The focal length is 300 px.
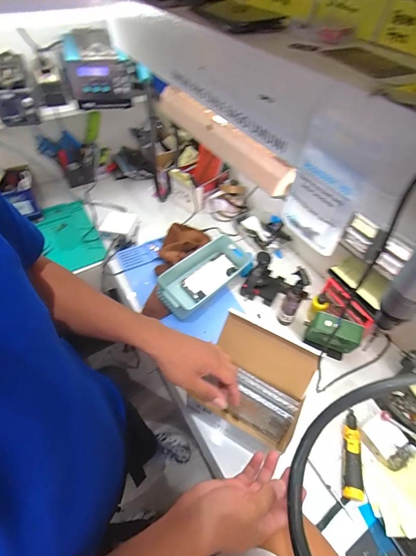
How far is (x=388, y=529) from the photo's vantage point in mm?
455

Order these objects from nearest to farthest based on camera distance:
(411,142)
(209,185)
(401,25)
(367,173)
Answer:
(411,142) → (367,173) → (401,25) → (209,185)

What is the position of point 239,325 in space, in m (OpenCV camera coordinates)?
(0.056, 0.085, 0.529)

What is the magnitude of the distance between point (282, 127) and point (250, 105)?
61 millimetres

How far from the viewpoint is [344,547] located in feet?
1.494

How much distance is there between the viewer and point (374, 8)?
319 millimetres

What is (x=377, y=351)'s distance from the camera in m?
0.663

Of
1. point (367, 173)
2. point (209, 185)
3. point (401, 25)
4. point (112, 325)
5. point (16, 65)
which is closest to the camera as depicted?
point (367, 173)

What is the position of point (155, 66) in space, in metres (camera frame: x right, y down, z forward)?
(-0.090, -0.362, 0.507)

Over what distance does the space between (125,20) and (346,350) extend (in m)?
0.763

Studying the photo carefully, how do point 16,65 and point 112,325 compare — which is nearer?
point 112,325

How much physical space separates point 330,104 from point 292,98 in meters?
0.050

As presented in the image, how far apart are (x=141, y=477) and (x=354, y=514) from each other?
48.1cm

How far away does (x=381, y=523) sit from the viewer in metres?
0.468

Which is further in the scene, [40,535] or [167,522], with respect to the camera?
[167,522]

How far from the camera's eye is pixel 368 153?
252mm

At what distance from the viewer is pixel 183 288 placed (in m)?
0.708

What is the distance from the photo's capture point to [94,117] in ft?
3.002

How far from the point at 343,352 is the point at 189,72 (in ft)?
1.967

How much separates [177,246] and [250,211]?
28.0 cm

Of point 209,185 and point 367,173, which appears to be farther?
point 209,185

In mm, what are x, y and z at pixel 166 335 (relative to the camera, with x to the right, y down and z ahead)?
(-61, 85, 441)

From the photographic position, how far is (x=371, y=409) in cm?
57.7
